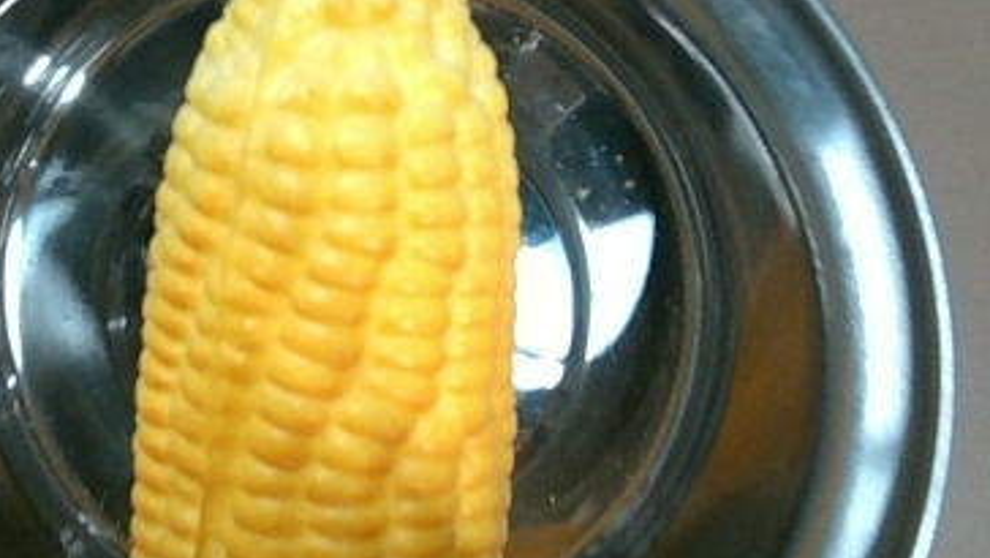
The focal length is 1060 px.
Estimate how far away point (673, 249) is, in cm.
23.6
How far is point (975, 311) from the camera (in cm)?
32.4
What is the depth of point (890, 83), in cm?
31.5
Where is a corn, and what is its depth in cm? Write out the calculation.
Pixel: (322, 445)
Endpoints: (146, 305), (513, 315)
Apparent size = √((513 − 146)² + (315 − 305)²) = 367 px
True size ≈ 4.2 cm
Depth = focal length × true size / apparent size = 1060 × 4.2 / 367 = 12.1 cm
